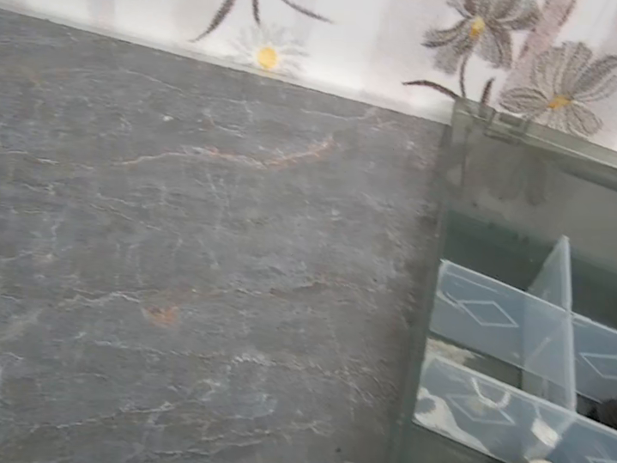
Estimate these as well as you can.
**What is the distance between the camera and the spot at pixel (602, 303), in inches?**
~15.5 inches

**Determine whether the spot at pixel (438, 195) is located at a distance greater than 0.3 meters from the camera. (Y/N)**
Y

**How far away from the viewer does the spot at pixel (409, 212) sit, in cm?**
~44.4 centimeters

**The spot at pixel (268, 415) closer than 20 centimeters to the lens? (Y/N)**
N

